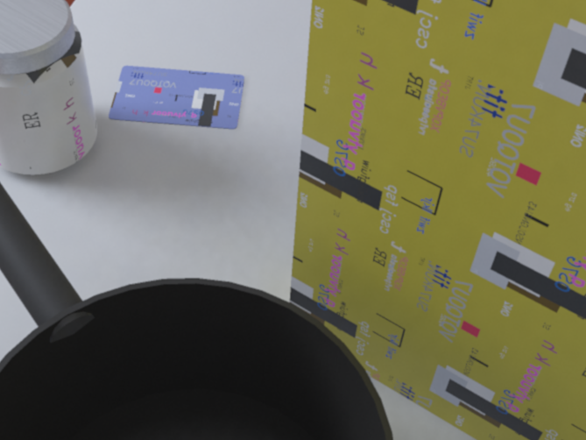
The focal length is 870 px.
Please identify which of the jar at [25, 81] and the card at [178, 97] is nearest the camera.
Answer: The jar.
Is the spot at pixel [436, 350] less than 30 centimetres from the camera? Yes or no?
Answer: No.
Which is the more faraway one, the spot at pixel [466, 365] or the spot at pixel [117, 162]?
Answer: The spot at pixel [117, 162].
